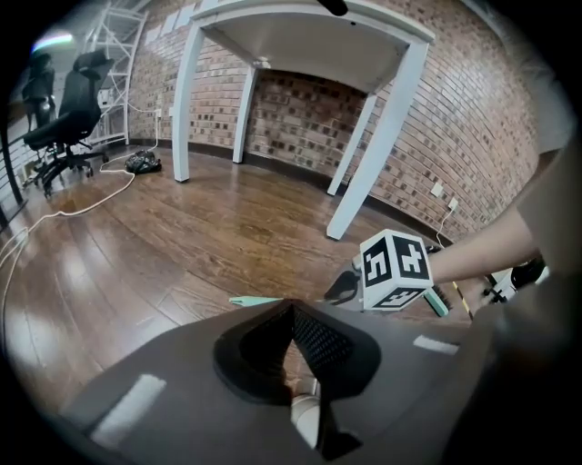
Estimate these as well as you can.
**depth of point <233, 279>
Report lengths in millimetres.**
275 millimetres or so.

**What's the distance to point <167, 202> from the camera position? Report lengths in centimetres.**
It's roughly 40 centimetres from the lens.

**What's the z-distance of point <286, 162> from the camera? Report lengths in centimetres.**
91 centimetres or so.

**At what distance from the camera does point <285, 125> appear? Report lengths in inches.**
31 inches, roughly.

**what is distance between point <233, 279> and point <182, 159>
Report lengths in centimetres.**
Looks like 58 centimetres.

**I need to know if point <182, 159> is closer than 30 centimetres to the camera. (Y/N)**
N

